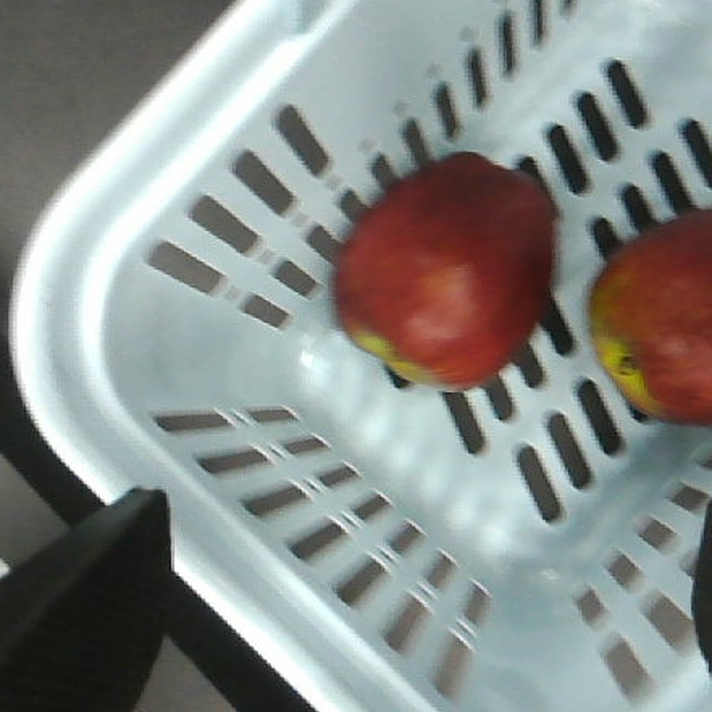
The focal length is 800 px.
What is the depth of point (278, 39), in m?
0.19
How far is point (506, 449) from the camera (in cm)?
32.2
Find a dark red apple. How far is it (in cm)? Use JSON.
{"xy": [444, 272], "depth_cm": 25.9}
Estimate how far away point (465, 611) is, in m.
0.27
